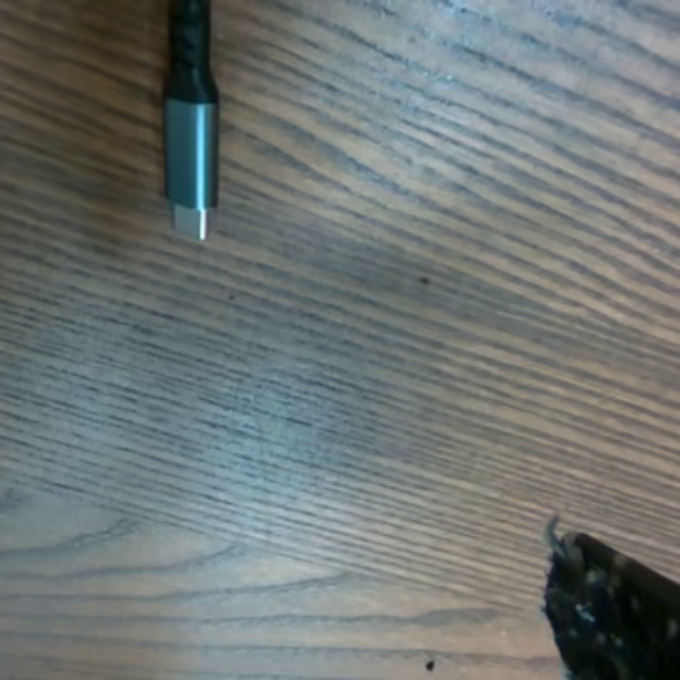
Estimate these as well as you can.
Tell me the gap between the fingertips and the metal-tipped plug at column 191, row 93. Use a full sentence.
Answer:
Measured at the fingertips, my distance to the metal-tipped plug at column 191, row 93 is 0.081 m.
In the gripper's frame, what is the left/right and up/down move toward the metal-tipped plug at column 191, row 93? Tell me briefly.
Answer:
You'd move 0.011 m left and 0.064 m up.
